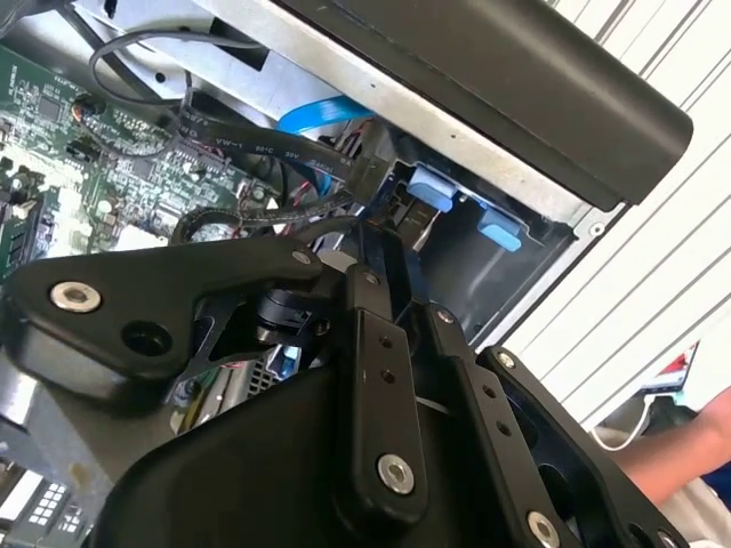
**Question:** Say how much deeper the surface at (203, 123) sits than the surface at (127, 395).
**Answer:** 1.7 in

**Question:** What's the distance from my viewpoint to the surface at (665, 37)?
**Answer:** 10.6 in

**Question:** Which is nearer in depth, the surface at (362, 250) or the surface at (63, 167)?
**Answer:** the surface at (362, 250)

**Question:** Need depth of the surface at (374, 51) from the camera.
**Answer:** 4.9 in

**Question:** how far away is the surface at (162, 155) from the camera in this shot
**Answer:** 11.4 in

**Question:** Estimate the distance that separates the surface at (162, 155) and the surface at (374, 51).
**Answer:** 8.3 in

